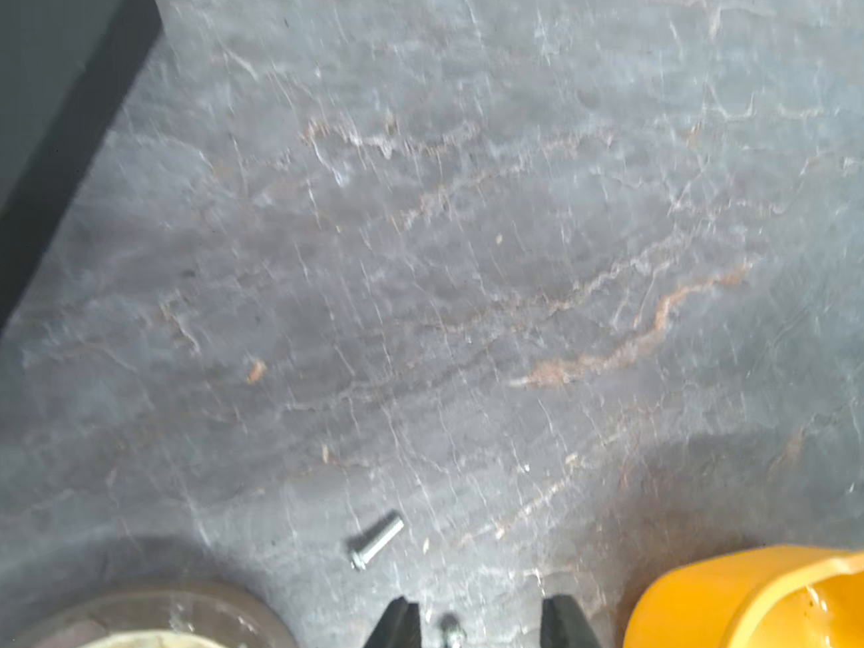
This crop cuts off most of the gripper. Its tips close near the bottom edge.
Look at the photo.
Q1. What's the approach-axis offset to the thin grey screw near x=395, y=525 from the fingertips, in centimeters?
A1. Roughly 7.1 centimeters.

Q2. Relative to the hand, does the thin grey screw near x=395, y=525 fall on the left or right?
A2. The answer is left.

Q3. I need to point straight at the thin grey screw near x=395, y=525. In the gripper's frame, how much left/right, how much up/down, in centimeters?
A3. It's 3.0 centimeters to the left and 4.2 centimeters down.

